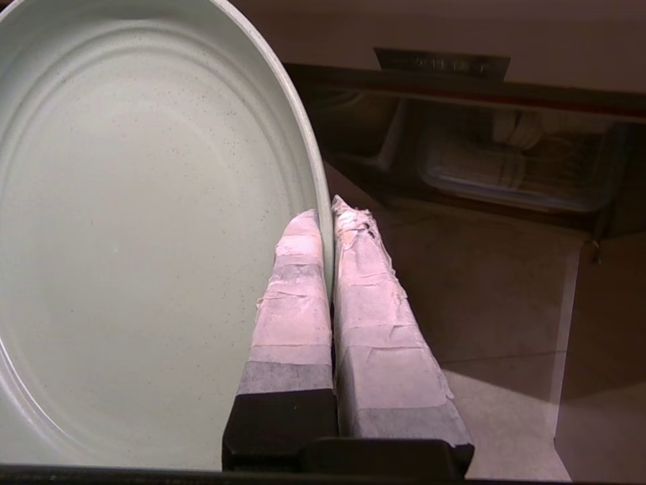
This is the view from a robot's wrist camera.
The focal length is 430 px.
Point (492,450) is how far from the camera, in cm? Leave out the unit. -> 88.4
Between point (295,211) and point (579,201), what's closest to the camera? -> point (295,211)
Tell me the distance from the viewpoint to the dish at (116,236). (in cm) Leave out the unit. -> 17.9
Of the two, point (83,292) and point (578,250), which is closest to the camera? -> point (83,292)
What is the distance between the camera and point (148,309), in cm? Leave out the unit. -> 17.7
